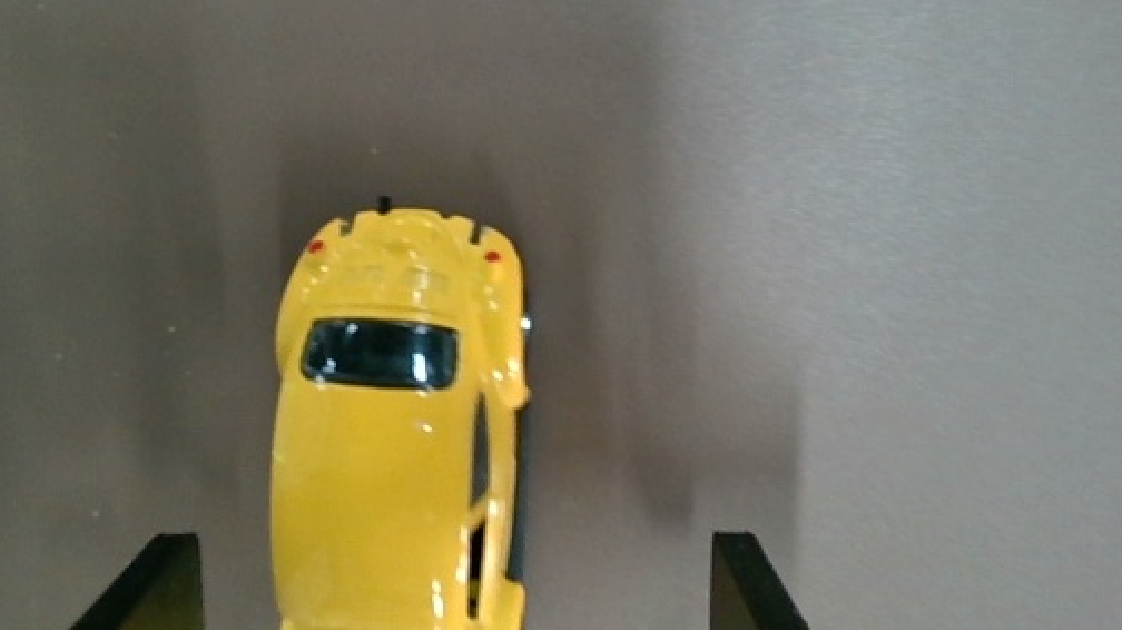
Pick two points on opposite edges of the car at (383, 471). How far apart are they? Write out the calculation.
Real size ≈ 4.4 cm
Edges: (272, 469), (517, 474)
Apparent size = √((517 − 272)² + (474 − 469)²) = 245 px
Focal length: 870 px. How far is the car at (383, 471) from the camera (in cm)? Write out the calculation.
Depth = focal length × real size ÷ apparent size = 870 × 4.4 ÷ 245 = 15.6 cm
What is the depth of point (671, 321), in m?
0.167
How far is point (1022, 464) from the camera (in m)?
0.164
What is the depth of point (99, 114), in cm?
17.4
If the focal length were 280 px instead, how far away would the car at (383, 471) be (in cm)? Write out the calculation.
Depth = focal length × real size ÷ apparent size = 280 × 4.4 ÷ 245 = 5.0 cm
